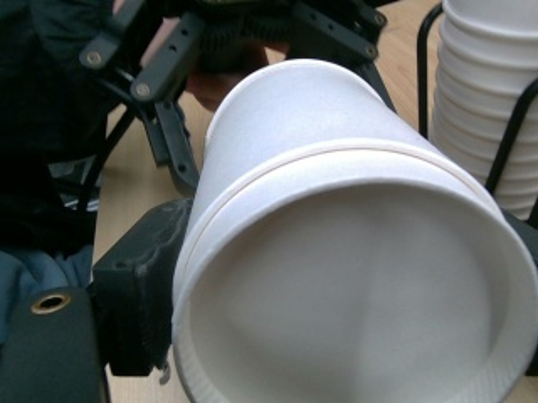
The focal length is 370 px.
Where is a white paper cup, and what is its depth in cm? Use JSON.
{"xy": [345, 298], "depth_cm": 6.6}
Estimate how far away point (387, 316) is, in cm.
6.8
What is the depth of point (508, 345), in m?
0.07
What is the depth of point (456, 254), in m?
0.06
